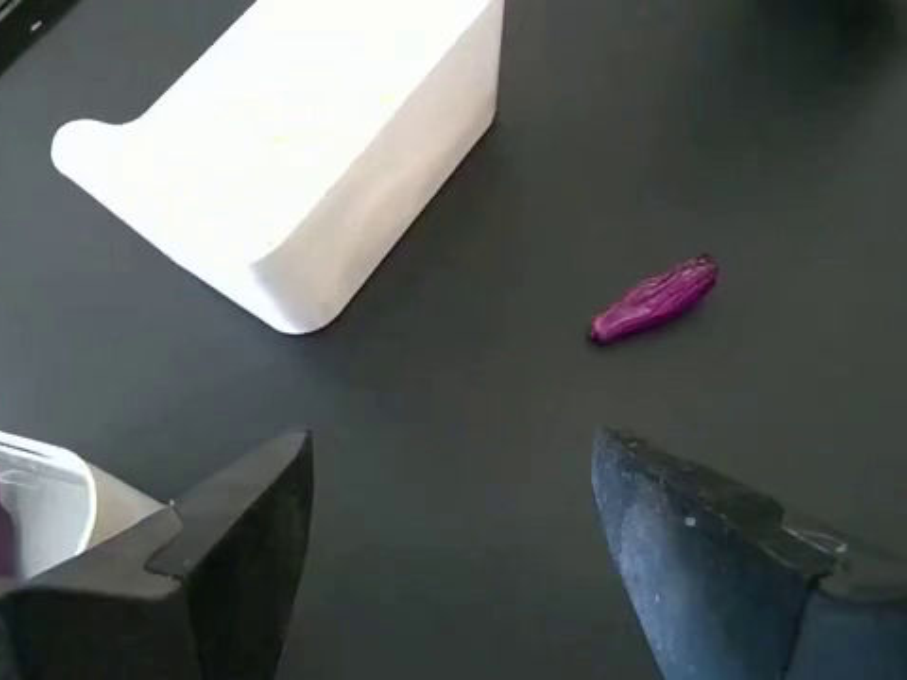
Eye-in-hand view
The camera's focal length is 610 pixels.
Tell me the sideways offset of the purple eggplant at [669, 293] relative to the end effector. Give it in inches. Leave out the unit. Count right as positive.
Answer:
4.2
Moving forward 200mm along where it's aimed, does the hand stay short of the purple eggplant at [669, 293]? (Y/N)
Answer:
N
